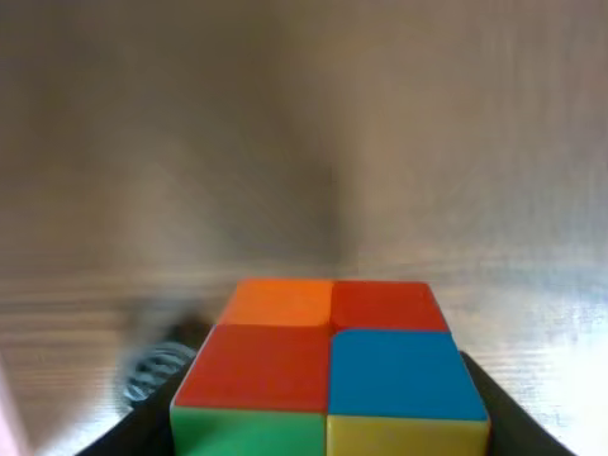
In this photo, does pixel (280, 302) lie less than 50 millimetres from the point the shot was taken from?
A) Yes
B) No
B
At what distance from the camera does pixel (313, 294) appear?
A) 180 millimetres
B) 98 millimetres
C) 54 millimetres
D) 330 millimetres
B
Of pixel (479, 23) and pixel (302, 104), which one is farther from the camera?
A) pixel (302, 104)
B) pixel (479, 23)
A
Compute the depth of pixel (509, 115) in camera coordinates.
A) 141 millimetres
B) 94 millimetres
A
distance pixel (302, 104) and pixel (280, 302)
A) 51 millimetres
B) 91 millimetres
B
What is the distance between pixel (479, 23) and pixel (145, 290), measured point to point?
A) 54 millimetres
B) 99 millimetres
C) 179 millimetres
C
How far is pixel (313, 294) located from pixel (23, 33)?
A) 189 millimetres
B) 88 millimetres
C) 407 millimetres
D) 873 millimetres
A
Is pixel (23, 33) in excess of 80 millimetres from the lens?
A) Yes
B) No
A
